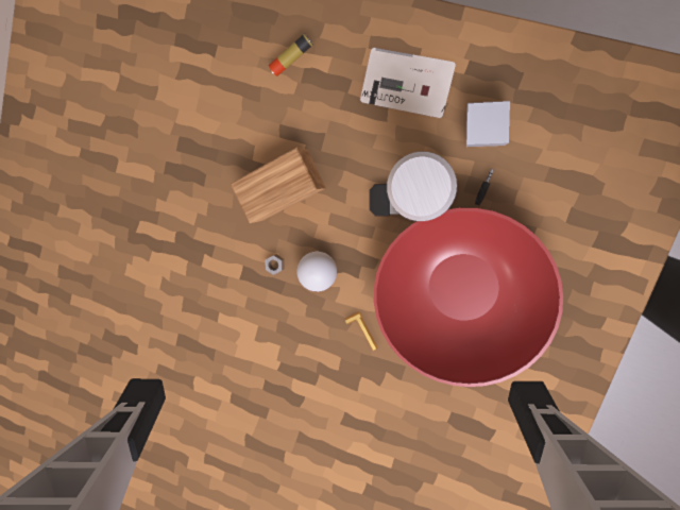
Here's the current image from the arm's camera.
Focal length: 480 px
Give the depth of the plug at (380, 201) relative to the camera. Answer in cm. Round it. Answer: Roughly 50 centimeters
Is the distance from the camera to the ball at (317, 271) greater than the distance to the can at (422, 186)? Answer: Yes
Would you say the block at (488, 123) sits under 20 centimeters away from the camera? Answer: No
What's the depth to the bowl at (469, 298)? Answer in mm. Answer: Roughly 501 millimeters
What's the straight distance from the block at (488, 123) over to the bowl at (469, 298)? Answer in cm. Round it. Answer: Roughly 18 centimeters
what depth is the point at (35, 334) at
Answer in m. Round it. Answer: Roughly 0.64 meters
